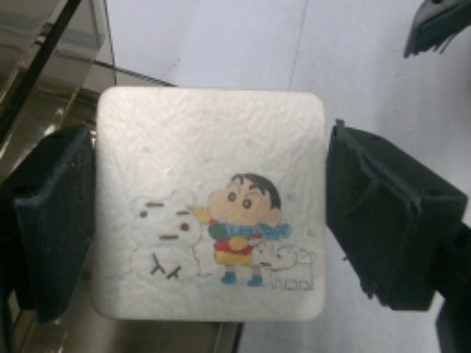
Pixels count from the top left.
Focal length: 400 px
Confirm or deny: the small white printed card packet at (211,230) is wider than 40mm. Yes.
